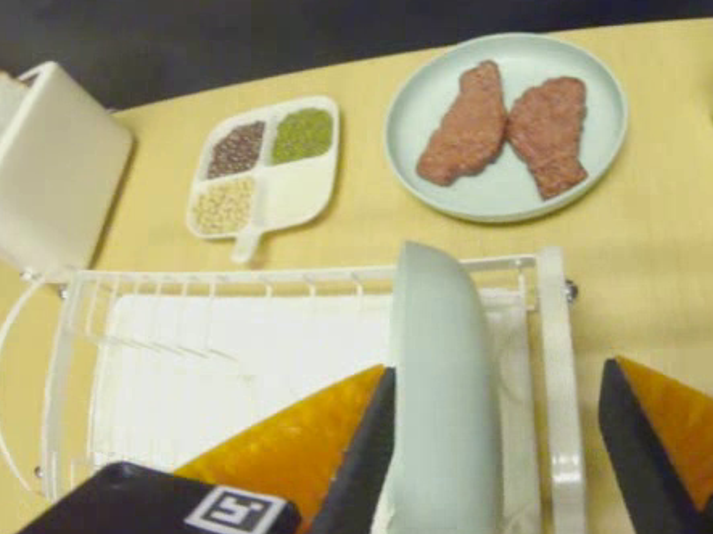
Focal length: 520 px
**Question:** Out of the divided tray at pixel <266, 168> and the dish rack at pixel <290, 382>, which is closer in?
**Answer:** The dish rack

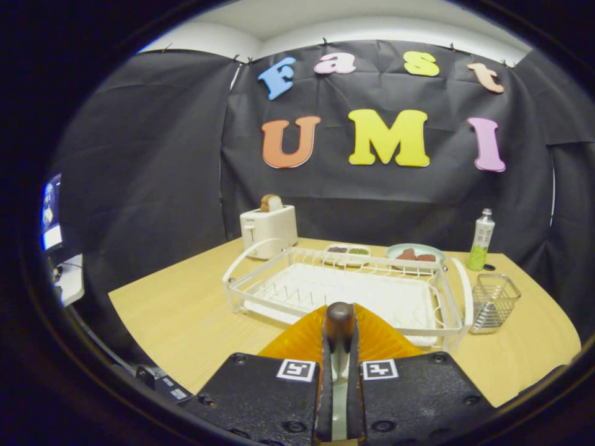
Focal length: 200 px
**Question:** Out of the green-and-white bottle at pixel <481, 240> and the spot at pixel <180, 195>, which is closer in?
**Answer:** The green-and-white bottle at pixel <481, 240>

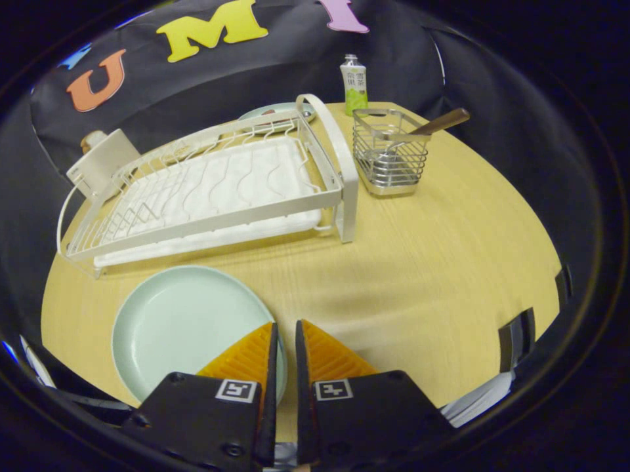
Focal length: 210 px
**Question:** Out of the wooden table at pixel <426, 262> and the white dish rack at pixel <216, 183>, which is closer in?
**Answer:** The wooden table

